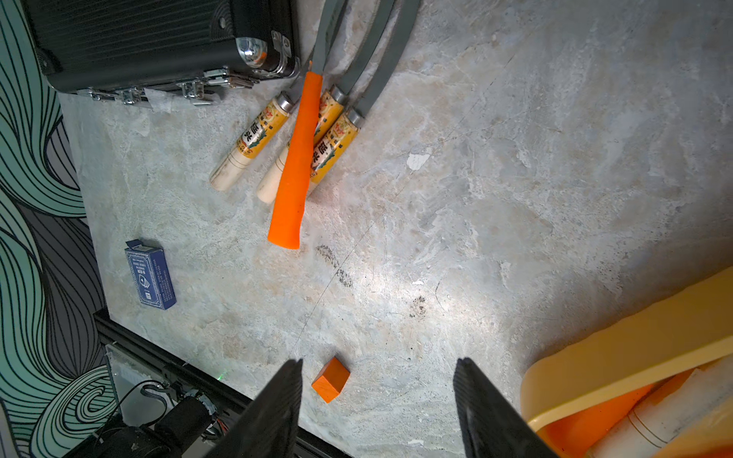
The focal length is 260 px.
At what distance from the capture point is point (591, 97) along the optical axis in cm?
17.8

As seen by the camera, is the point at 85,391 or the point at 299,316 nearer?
the point at 299,316

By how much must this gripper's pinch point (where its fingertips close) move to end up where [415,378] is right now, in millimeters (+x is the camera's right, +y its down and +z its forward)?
(47, 112, 198)

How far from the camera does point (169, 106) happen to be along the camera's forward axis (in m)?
0.30

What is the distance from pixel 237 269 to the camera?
1.154 feet

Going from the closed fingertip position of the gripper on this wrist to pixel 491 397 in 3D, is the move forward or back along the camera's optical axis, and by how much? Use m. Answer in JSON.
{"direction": "back", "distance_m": 0.022}

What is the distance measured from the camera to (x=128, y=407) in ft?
1.92

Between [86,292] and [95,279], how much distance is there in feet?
0.09

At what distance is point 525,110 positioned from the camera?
19.3 centimetres

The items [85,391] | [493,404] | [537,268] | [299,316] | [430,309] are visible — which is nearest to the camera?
[493,404]

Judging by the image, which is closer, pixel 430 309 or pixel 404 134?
pixel 404 134

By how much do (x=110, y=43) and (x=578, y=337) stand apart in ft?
1.62

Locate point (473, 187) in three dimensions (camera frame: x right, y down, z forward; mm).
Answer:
(86, -30, 220)

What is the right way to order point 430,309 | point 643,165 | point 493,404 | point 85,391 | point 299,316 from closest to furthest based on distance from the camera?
1. point 493,404
2. point 643,165
3. point 430,309
4. point 299,316
5. point 85,391

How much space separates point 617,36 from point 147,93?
0.42m

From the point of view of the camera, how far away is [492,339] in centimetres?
24.9

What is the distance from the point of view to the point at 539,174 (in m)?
0.20

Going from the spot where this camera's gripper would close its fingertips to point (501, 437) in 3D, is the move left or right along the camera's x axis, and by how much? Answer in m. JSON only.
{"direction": "right", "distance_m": 0.031}

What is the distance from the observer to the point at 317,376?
32.0 cm

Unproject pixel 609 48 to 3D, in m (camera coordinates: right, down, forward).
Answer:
(0.155, -0.109, 0.169)

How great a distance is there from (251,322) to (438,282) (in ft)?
0.92

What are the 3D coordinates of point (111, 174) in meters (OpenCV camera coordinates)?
(-0.408, -0.075, 0.398)

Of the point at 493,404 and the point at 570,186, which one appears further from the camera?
the point at 570,186

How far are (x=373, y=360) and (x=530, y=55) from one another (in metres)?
0.31

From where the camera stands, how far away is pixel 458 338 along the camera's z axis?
26.1cm

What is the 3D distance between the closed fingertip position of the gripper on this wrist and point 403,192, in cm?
17.1

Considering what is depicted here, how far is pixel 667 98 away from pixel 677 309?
0.13m
